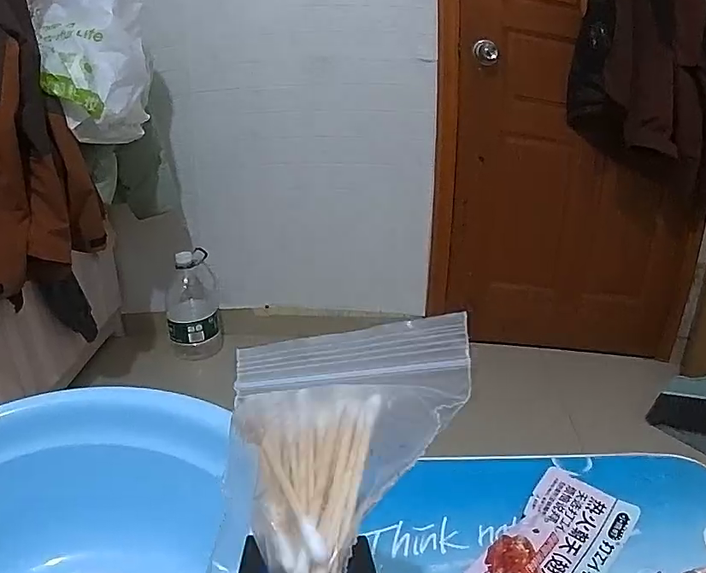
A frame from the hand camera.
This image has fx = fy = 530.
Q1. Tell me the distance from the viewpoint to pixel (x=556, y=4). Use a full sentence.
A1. Pixel (x=556, y=4) appears at a camera distance of 50.1 inches.

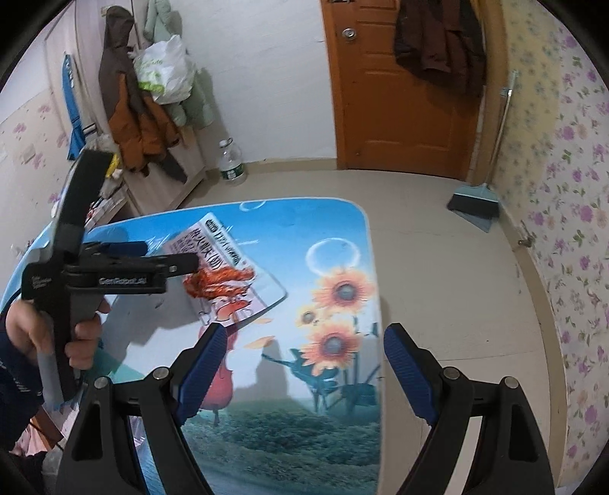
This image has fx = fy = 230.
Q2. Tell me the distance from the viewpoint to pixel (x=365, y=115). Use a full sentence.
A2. Pixel (x=365, y=115) appears at a camera distance of 46.0 inches.

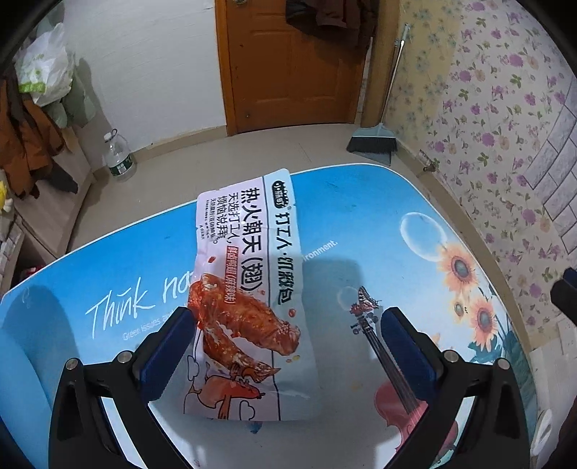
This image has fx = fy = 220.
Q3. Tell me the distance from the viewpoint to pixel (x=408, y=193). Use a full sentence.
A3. Pixel (x=408, y=193) appears at a camera distance of 7.6 inches.

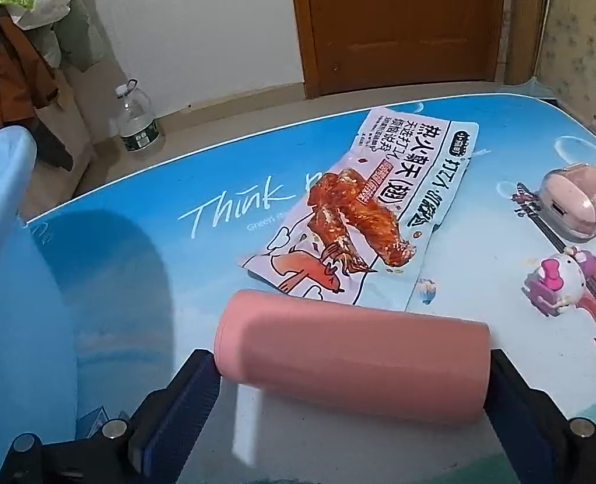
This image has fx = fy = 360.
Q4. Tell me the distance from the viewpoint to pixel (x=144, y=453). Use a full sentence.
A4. Pixel (x=144, y=453) appears at a camera distance of 2.6 inches.

